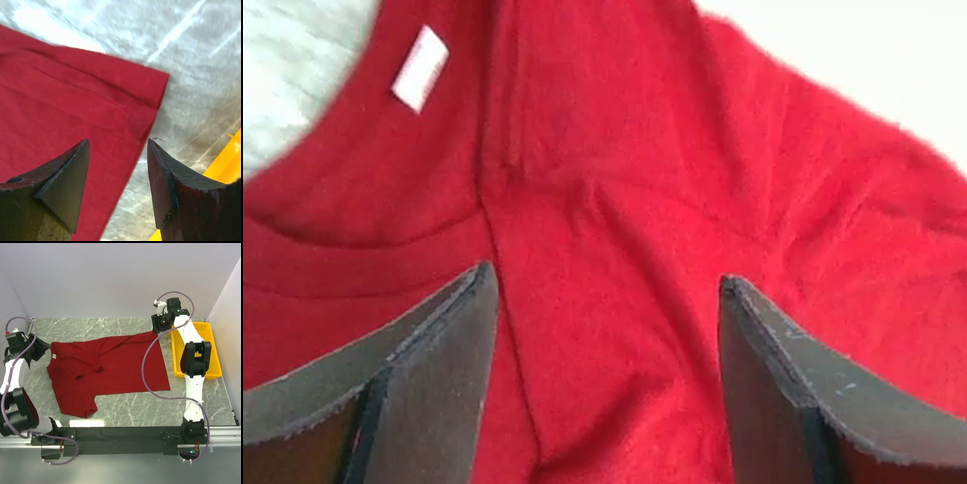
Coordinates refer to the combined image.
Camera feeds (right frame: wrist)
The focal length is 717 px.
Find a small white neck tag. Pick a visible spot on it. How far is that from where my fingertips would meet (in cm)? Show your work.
Where the fingertips would meet: at (605, 288), depth ~ 14.9 cm
Small white neck tag: at (420, 64), depth ~ 26.3 cm
Ahead = object depth - fingertip depth = 26.3 - 14.9 = 11.4 cm
Right of the fingertips ~ -7.3 cm
Down from the fingertips ~ -6.9 cm
Straight-line distance = sqrt(ahead**2 + right**2 + down**2) = sqrt(11.4**2 + (-7.3)**2 + (-6.9)**2) = 15.2 cm
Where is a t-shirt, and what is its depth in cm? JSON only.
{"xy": [656, 236], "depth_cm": 33.9}
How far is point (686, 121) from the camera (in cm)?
34.3
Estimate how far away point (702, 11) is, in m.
0.331
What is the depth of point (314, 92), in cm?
24.8
